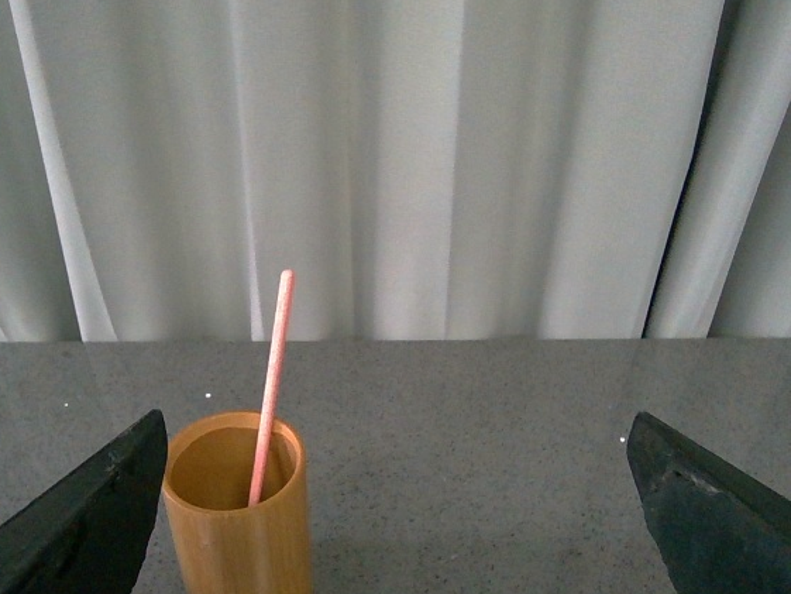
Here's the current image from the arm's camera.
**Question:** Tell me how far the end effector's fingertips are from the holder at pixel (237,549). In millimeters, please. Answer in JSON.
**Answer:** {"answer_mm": 229}

